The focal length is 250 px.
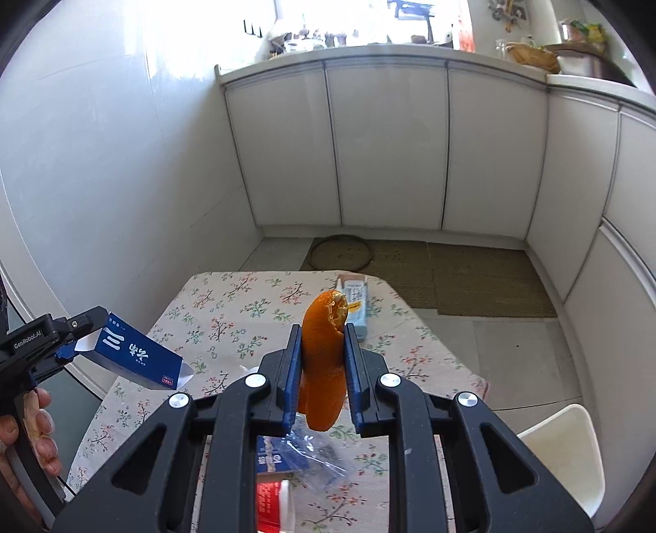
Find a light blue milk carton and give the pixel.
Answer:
(354, 306)

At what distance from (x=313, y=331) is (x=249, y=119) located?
953 mm

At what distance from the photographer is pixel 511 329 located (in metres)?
0.603

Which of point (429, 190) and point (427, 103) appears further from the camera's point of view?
point (429, 190)

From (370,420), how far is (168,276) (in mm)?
748

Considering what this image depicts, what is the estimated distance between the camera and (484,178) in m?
0.721

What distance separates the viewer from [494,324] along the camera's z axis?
0.632 metres

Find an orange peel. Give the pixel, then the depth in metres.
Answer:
[324, 357], 0.104 metres

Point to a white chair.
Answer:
(561,447)

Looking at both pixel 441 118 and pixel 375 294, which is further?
pixel 441 118

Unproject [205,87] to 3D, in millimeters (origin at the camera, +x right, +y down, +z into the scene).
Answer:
(-413, -647, 641)

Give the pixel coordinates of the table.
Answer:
(228,312)

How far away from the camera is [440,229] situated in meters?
0.908

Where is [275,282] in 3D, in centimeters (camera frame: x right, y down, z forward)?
(-9.3, 2.1, 48.8)

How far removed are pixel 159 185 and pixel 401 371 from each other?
732mm

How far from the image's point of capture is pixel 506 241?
85.0 cm

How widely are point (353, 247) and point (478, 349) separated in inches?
24.39

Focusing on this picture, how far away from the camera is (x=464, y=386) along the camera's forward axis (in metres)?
0.284

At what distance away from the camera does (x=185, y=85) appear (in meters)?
0.556

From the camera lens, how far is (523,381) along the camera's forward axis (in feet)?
1.535

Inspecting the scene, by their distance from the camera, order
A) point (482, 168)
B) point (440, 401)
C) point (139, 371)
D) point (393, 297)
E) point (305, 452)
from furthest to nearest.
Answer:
point (482, 168)
point (393, 297)
point (305, 452)
point (139, 371)
point (440, 401)
